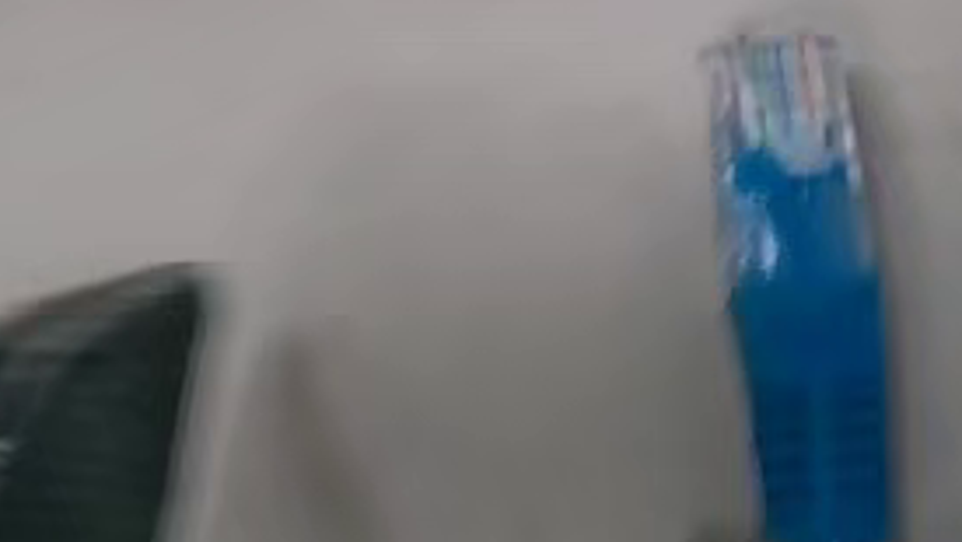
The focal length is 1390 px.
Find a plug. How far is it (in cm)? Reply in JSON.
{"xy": [792, 103], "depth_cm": 11.4}
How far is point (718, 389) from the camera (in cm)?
11.4
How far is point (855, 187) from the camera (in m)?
0.110
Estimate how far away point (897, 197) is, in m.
0.120
